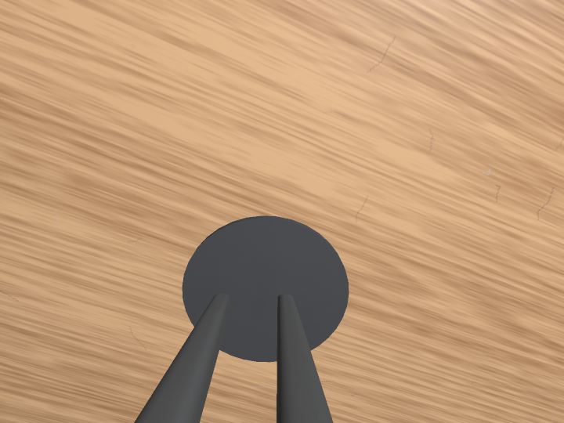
The surface at [228, 74] sits 0.13 m from the camera.
Judging by eye, the coaster seen at [262, 274] is 0.15 m from the camera.
The camera sees the surface at [441, 263] at a depth of 0.16 m.
Between the surface at [176, 338] and the surface at [99, 226], the one that comes first in depth is the surface at [99, 226].
